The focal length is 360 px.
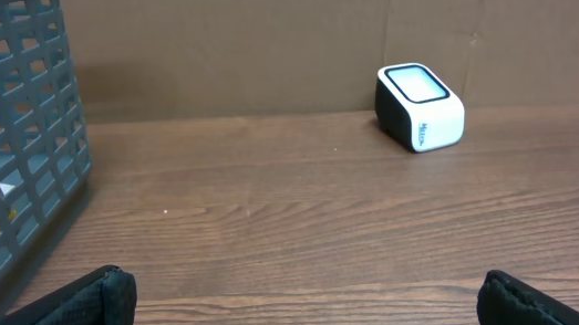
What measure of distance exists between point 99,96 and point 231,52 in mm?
248

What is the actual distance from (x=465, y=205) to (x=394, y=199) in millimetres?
76

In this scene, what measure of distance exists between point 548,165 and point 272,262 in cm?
37.7

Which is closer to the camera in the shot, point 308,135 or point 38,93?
point 38,93

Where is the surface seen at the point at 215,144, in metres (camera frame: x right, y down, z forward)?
(-0.110, -0.027, 0.541)

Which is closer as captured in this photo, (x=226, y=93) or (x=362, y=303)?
(x=362, y=303)

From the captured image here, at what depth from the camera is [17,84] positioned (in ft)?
0.982

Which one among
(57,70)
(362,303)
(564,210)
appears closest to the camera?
(362,303)

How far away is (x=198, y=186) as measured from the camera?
44.4 centimetres

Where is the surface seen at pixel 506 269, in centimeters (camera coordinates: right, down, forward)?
(19.0, 9.4, 30.7)

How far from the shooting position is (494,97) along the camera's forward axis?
61.7cm

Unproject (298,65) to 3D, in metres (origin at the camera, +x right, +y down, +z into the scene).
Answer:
(0.015, -0.160, 0.593)

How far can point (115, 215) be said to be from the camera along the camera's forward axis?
403mm

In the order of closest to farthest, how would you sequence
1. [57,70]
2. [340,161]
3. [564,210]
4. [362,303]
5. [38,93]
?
[362,303] < [38,93] < [57,70] < [564,210] < [340,161]

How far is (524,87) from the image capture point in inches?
23.92

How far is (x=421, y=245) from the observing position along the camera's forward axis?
1.104ft

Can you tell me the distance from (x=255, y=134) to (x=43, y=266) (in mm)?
318

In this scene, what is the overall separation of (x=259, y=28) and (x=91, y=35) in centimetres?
27.0

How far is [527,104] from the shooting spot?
616 mm

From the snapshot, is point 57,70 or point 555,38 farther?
point 555,38

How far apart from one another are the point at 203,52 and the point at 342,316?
46.6 centimetres

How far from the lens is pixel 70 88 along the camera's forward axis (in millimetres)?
361

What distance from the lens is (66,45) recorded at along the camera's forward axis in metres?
0.355
